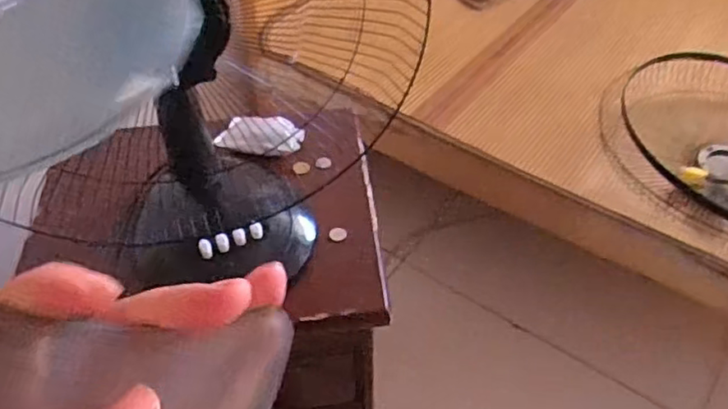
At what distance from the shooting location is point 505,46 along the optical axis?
112.1cm

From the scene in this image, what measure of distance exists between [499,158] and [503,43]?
11.33 inches

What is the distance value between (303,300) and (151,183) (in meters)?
0.22

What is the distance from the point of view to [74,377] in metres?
0.19

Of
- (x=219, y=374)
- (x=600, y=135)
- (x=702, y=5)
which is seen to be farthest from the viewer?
(x=702, y=5)

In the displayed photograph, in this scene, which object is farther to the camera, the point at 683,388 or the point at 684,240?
the point at 683,388

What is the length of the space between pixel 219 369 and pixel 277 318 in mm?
26

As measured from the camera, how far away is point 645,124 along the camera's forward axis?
95.7 centimetres

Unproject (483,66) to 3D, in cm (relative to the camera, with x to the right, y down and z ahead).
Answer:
(20.9, -24.0, 108.4)

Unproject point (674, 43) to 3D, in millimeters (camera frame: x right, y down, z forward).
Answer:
(554, -287, 1109)

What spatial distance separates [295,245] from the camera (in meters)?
0.65

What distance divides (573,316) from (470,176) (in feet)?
1.46

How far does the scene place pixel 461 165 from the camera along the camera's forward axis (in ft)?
3.32

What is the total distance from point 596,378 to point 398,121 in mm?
669

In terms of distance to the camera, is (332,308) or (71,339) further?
(332,308)

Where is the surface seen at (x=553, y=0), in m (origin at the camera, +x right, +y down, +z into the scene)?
(0.378, -0.407, 1.238)

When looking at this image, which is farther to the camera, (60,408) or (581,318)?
(581,318)

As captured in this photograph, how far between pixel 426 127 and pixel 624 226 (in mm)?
322

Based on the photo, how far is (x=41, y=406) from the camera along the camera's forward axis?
0.18 metres

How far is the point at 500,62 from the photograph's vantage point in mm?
1090

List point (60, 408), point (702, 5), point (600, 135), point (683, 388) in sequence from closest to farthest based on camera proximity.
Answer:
point (60, 408) < point (600, 135) < point (683, 388) < point (702, 5)

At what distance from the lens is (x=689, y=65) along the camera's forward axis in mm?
1024

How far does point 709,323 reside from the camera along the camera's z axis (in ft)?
3.48
